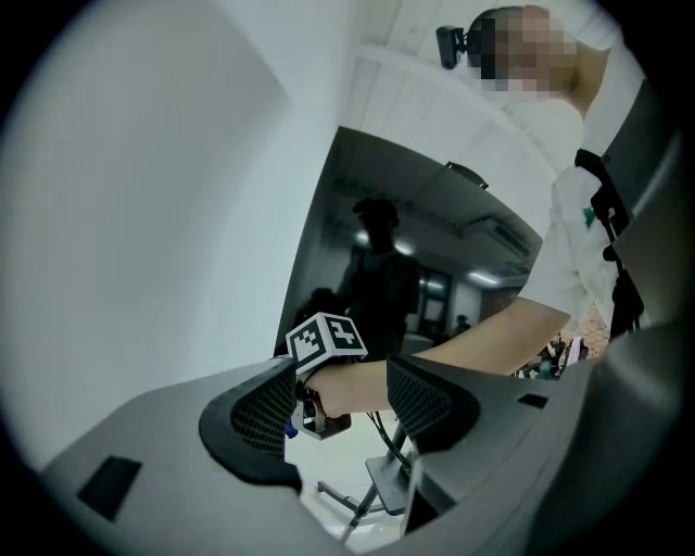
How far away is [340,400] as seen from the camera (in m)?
0.17

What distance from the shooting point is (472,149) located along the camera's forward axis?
1164 mm

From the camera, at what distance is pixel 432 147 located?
132.3 centimetres

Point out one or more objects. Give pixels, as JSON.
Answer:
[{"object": "glossy screen", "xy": [413, 261]}]

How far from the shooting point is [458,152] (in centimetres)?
127.0

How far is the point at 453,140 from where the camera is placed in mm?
1164
